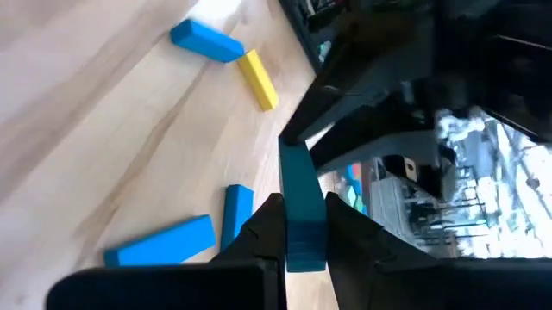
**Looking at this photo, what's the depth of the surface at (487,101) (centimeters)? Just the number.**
14.6

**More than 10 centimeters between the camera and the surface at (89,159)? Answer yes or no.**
yes

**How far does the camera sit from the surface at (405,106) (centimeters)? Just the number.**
16.8

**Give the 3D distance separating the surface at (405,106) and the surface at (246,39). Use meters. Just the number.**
0.258

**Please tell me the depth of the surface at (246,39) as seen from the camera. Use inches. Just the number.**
14.2

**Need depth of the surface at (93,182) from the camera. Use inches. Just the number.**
6.4

